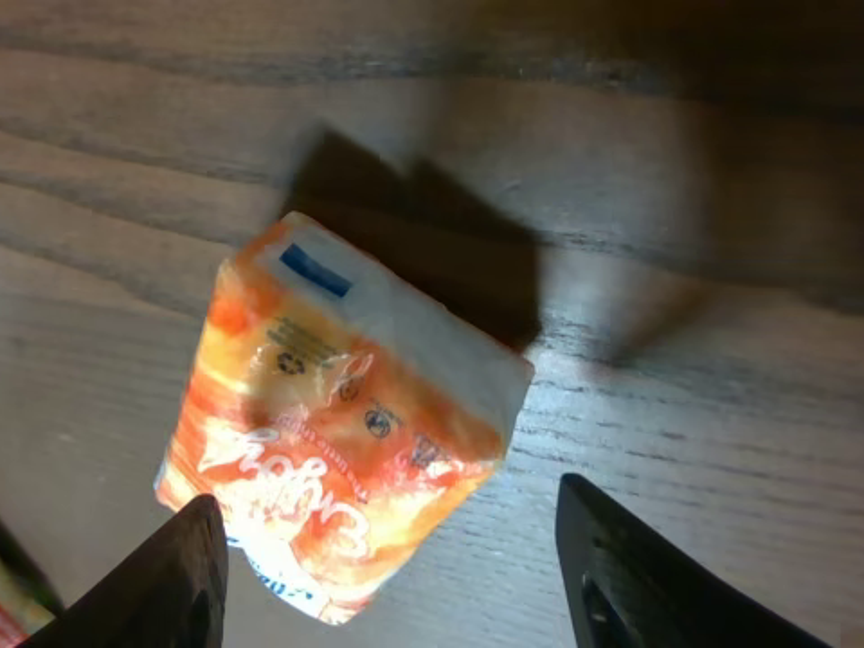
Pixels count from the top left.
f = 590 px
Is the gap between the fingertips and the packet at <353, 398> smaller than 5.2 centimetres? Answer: yes
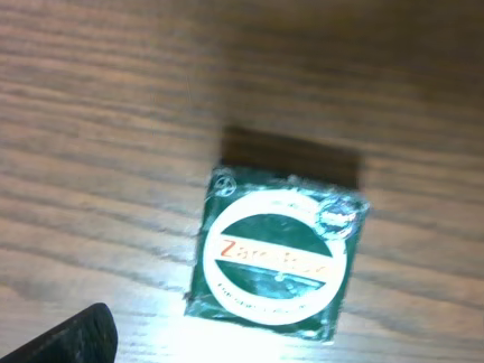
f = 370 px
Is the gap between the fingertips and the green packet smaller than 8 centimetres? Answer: yes
